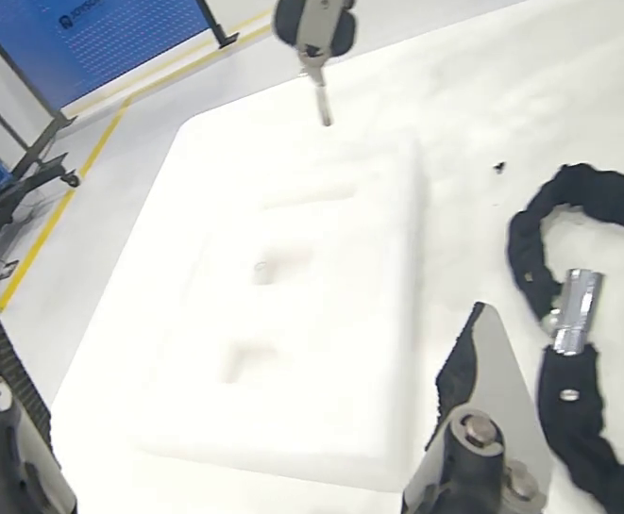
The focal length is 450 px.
* **camera-to-pixel (x=157, y=439) distance (centimeters):** 29.4
* **camera-to-pixel (x=322, y=428) distance (centimeters):** 25.7
* **camera-to-pixel (x=104, y=171) distance (centimeters):** 250.5
